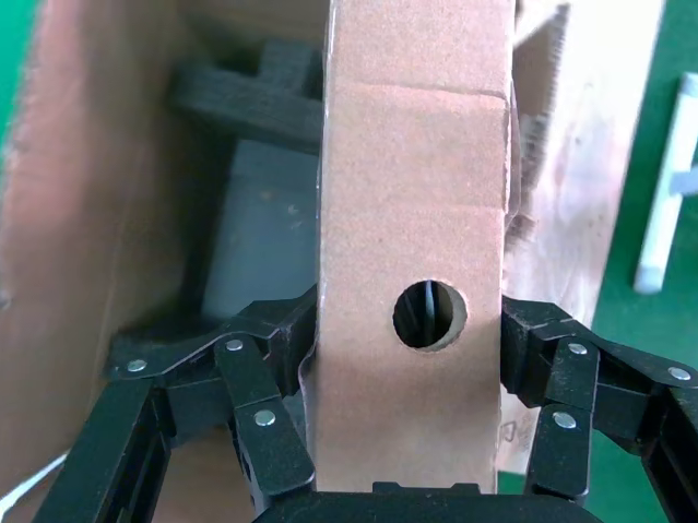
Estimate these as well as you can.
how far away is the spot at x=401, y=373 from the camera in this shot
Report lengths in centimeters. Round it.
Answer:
13 centimeters.
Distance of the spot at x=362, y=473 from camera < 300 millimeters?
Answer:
Yes.
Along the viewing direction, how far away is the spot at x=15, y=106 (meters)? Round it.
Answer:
0.49 meters.
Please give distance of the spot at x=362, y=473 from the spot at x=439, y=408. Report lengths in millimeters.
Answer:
27 millimeters.
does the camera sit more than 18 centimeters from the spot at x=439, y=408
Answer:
No.
